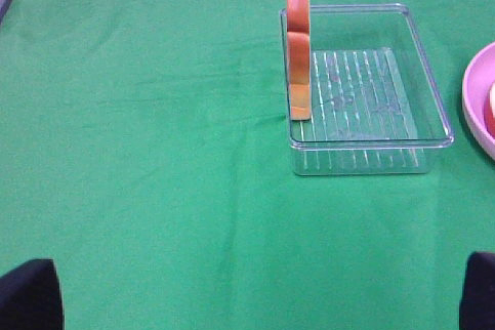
Q1. Which side of the fingers is the green cloth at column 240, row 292 on, and how far over? Tell me briefly.
A1. About 1.2 centimetres left.

Q2. From this vantage point, how far off is the green cloth? Tell me briefly.
A2. Close to 38.1 centimetres.

Q3. Which vertical adjustment, up or down in the camera picture, aims the jaws straight at the green cloth? Answer in a sentence.
A3. Go down.

